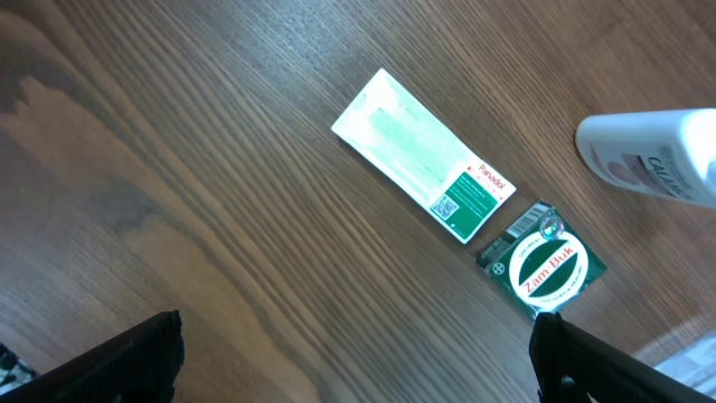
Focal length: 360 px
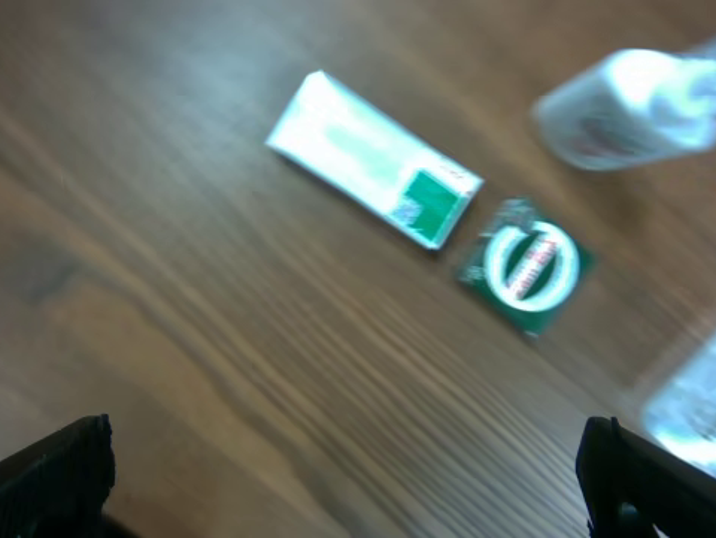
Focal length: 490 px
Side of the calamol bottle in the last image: right.
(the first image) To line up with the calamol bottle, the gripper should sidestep right.
